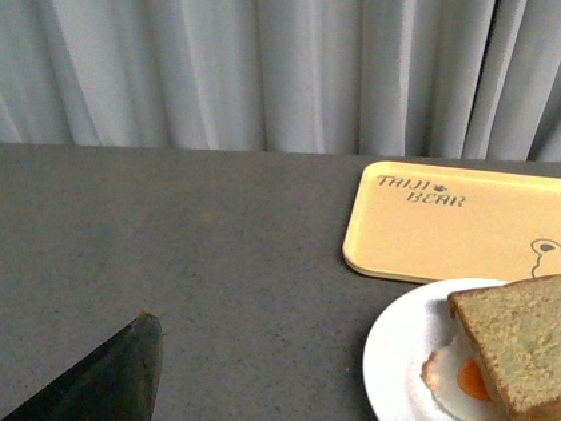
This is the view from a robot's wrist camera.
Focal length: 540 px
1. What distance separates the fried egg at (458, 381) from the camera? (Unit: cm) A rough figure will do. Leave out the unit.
38
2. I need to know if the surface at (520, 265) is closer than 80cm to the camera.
Yes
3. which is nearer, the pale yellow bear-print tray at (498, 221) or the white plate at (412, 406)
white plate
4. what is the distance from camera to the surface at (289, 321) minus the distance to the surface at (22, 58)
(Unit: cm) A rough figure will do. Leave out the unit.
-27
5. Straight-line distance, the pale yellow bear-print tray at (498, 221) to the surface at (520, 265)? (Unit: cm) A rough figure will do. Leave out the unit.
8
